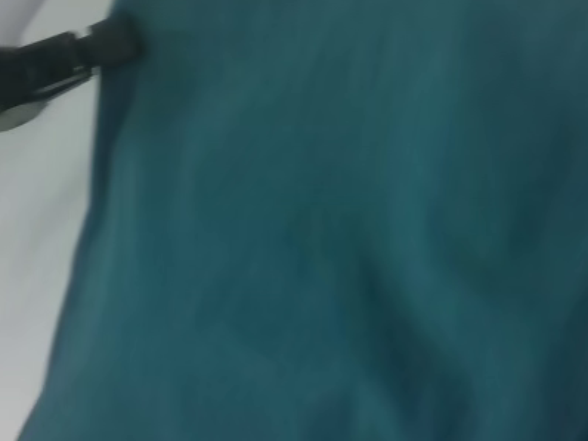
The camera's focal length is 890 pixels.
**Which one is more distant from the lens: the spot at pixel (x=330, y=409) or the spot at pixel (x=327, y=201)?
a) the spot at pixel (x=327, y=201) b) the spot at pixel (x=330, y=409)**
a

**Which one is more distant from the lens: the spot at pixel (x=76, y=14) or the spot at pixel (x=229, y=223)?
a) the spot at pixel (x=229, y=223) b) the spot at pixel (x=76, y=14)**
b

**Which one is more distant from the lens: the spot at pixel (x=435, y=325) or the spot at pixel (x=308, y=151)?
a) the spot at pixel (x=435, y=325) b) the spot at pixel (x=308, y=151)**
b

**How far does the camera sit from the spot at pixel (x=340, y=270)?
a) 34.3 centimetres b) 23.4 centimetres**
a

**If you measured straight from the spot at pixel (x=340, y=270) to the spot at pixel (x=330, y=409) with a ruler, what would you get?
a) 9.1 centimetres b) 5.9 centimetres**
b

